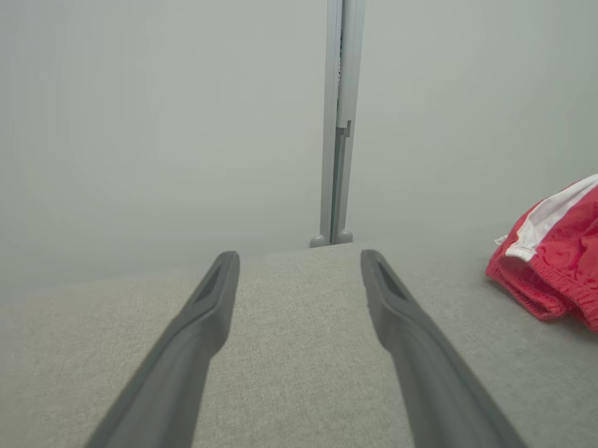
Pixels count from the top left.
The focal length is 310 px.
### Of the spot at (244, 318) and the upright post seen at (339, 124), which has the smaller depth? Reply in plain English.
Of the spot at (244, 318) and the upright post seen at (339, 124), nearest the camera position is the spot at (244, 318).

### how far away is the spot at (452, 162) from the camera in this shot
Give it in cm. Reply in plain English.
The spot at (452, 162) lies at roughly 77.4 centimeters from the camera.

### distance camera the spot at (323, 192)
Give it in cm. Reply in plain English.
In camera coordinates, the spot at (323, 192) has a depth of 71.1 centimeters.

### Find the distance between the spot at (440, 114) and the camera. Give it in cm. Reply in plain English.
The distance from the camera to the spot at (440, 114) is 71.4 centimeters.

### Estimate depth: the spot at (379, 143). Give it in cm. Reply in plain English.
The camera is separated from the spot at (379, 143) by 70.5 centimeters.

